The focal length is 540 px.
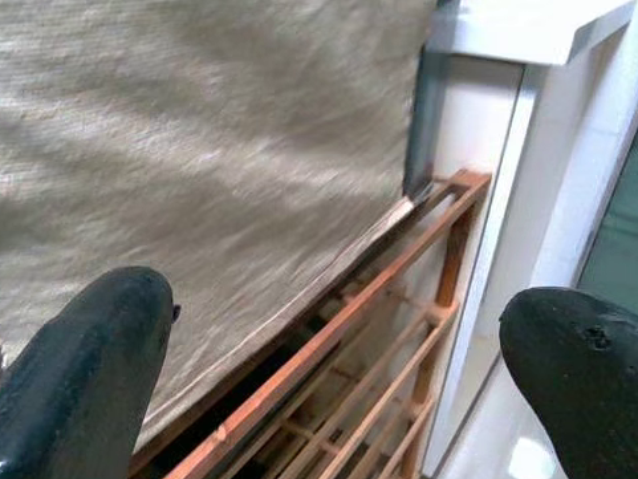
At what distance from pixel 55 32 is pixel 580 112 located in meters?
0.882

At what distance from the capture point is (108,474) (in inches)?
2.85

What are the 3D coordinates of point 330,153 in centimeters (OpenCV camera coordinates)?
(0.7, -5.4, 32.9)

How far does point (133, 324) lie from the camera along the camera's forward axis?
0.266 ft

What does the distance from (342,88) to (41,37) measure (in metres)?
0.179

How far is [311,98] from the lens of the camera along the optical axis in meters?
0.292

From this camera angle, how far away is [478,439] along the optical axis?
975 millimetres

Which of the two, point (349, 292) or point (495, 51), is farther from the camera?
point (495, 51)

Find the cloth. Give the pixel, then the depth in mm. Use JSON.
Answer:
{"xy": [165, 114], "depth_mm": 215}

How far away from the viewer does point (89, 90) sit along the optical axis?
0.618 feet

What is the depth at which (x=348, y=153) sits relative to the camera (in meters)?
0.348

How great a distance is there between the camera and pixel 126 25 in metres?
0.191

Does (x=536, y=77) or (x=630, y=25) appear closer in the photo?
(x=536, y=77)

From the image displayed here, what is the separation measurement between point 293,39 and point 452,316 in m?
0.509

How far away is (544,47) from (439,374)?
0.439 m

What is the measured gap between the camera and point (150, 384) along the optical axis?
9.2 centimetres

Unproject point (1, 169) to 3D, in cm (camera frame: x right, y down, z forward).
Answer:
(-10.3, -2.3, 16.8)

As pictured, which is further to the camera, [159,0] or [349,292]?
[349,292]
